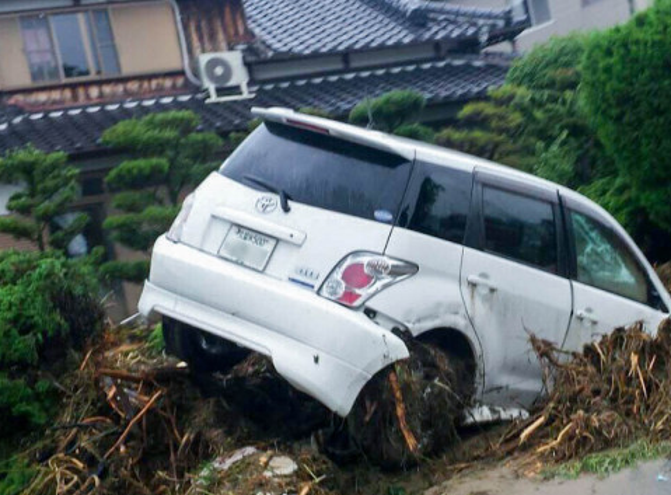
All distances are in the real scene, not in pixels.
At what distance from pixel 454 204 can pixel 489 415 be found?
1.40 meters

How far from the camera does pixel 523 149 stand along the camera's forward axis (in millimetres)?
15522

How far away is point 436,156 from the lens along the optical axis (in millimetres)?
7441

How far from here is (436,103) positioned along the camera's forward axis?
66.0 feet

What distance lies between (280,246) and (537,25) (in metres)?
22.8

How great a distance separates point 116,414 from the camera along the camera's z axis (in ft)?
23.9

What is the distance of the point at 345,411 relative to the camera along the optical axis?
6529 mm

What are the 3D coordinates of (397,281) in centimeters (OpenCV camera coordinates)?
(36, 20, 691)

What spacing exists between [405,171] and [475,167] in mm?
685

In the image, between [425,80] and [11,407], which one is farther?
[425,80]

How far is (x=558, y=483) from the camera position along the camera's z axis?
6846 mm

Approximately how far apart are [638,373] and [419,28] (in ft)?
49.9

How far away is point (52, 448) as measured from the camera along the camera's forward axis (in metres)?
7.20

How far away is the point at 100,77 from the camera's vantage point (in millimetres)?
19932

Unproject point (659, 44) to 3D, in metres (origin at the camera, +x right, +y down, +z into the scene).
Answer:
(3.37, -2.11, 12.34)

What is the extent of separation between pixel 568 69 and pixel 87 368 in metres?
9.99

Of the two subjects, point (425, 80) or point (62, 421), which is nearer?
point (62, 421)

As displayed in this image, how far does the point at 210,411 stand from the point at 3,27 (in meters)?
13.7

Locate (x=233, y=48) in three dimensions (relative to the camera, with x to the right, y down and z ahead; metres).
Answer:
(-1.76, -3.42, 20.61)

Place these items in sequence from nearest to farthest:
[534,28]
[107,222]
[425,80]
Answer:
1. [107,222]
2. [425,80]
3. [534,28]

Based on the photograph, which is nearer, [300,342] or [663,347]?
[300,342]

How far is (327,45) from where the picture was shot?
845 inches

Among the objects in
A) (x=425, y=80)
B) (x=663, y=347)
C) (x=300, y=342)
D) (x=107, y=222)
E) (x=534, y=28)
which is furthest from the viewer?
(x=534, y=28)
